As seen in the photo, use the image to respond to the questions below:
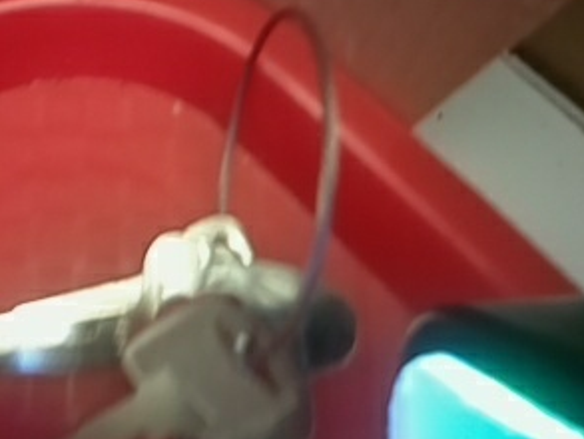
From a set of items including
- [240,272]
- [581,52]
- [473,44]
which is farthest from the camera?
[581,52]

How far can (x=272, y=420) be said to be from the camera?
0.098 meters

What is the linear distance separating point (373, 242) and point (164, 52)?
0.051 metres

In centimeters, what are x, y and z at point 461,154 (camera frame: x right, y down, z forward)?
(3.5, -1.3, 14.4)

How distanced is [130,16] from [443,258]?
68mm

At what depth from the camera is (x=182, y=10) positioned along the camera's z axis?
11.4cm

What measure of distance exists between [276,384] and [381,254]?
0.035 m

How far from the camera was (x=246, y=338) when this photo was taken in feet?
0.313

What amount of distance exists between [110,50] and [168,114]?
0.016 meters

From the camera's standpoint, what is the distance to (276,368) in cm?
9.9

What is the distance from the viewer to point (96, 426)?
98mm

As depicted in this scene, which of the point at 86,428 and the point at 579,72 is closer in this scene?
the point at 86,428

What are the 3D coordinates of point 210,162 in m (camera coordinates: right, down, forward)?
(-0.015, -0.011, 0.124)

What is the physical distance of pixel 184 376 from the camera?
0.093m

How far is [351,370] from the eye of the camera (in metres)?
0.120

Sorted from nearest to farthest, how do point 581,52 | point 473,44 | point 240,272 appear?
point 473,44 → point 240,272 → point 581,52

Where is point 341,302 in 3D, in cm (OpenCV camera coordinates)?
(0.8, 1.4, 11.6)

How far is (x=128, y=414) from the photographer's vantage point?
3.79 inches

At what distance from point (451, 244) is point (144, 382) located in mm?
54

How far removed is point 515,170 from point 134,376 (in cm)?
9.1

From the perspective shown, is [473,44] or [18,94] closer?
[473,44]

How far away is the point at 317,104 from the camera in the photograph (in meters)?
0.114
